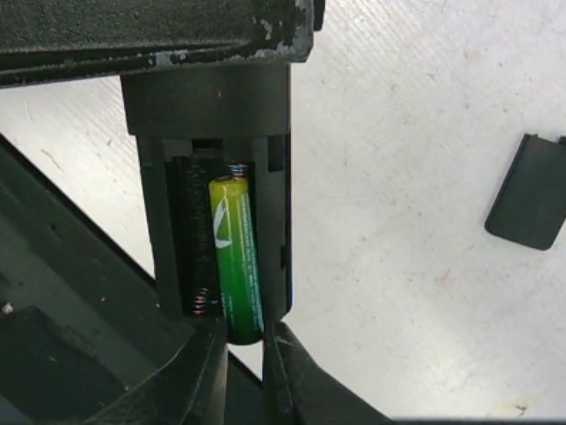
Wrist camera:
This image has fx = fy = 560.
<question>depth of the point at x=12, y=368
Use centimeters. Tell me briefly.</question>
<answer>The point at x=12, y=368 sits 35.1 centimeters from the camera.</answer>
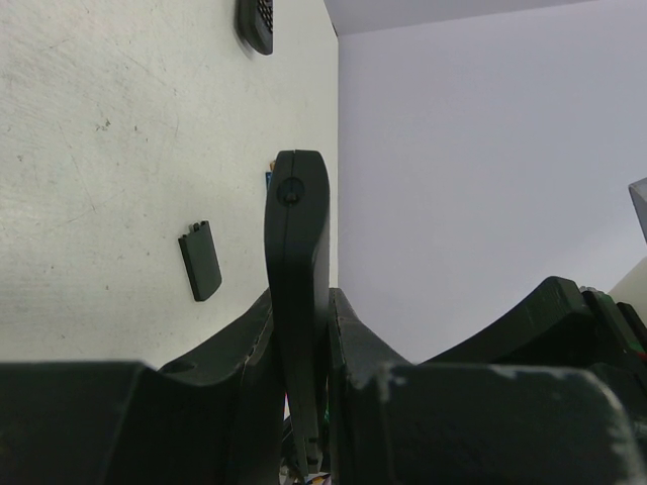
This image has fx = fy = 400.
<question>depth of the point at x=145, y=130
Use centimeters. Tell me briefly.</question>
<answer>The point at x=145, y=130 sits 25.7 centimeters from the camera.</answer>
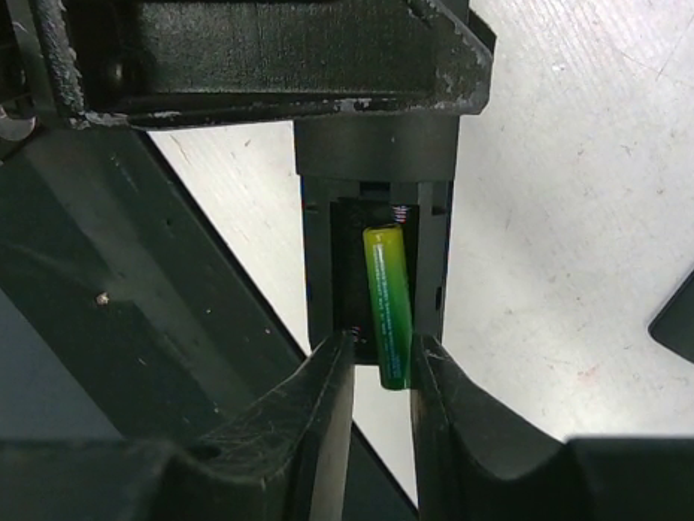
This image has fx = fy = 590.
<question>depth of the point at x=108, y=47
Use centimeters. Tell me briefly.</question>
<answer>The point at x=108, y=47 sits 11.4 centimeters from the camera.</answer>
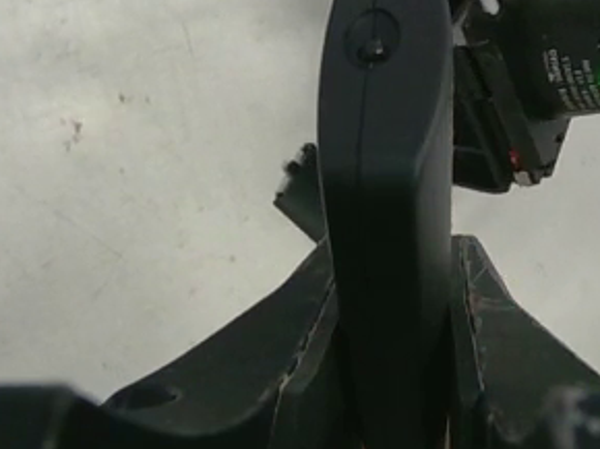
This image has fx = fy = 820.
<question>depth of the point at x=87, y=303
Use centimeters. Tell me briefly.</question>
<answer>The point at x=87, y=303 sits 31.2 centimeters from the camera.</answer>
